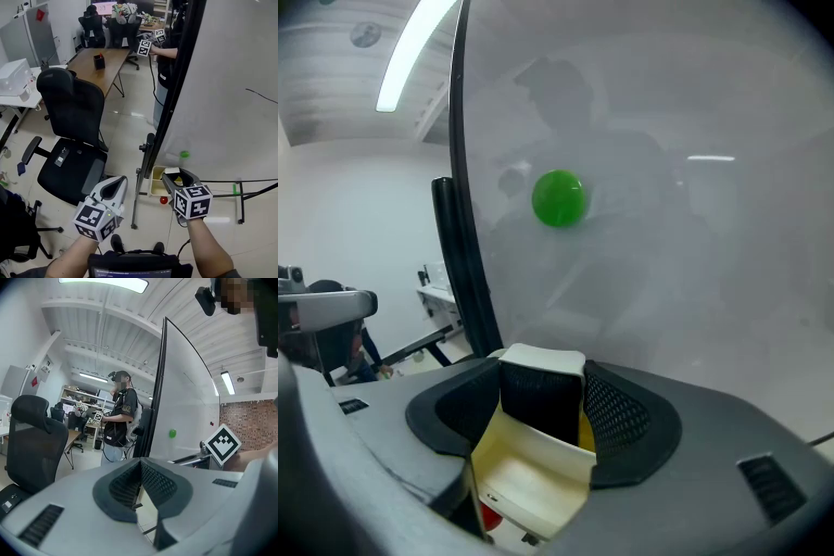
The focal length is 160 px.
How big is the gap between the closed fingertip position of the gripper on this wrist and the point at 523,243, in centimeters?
7.6

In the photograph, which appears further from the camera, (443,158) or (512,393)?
(443,158)

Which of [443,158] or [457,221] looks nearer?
[457,221]

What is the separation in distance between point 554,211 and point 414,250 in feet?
8.23

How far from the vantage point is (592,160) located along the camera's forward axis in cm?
7.4

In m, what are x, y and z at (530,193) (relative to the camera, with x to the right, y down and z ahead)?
(-0.015, -0.053, 0.095)

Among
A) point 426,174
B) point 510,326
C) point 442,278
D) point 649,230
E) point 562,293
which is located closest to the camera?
point 649,230

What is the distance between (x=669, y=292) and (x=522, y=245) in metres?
0.09

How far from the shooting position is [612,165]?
7.1 centimetres

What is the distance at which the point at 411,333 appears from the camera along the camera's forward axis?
1682 mm

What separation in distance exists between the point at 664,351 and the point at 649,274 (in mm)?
49

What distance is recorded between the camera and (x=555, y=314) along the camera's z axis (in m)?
0.11

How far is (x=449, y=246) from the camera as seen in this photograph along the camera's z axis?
12.6 cm

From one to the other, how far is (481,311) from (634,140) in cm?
16.9

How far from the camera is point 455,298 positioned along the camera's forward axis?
13.9cm

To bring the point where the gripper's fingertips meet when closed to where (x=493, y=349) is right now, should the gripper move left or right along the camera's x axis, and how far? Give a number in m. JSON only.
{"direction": "left", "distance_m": 0.049}

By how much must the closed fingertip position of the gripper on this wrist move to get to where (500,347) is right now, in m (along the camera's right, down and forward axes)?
(-0.041, 0.017, 0.046)

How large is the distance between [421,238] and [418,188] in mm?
718

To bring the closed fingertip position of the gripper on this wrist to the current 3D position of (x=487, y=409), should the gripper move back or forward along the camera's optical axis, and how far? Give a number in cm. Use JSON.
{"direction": "back", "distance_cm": 2.9}

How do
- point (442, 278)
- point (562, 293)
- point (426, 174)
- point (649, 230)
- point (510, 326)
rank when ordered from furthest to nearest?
point (426, 174)
point (442, 278)
point (510, 326)
point (562, 293)
point (649, 230)

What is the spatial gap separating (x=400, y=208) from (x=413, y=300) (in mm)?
1230

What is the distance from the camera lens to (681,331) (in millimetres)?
78

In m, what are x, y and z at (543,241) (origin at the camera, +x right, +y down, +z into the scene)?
(-0.008, -0.023, 0.101)

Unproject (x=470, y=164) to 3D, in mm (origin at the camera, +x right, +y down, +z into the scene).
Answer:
(-69, -94, 108)

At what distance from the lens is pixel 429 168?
172.0 centimetres

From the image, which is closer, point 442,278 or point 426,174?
point 442,278

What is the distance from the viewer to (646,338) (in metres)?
0.09
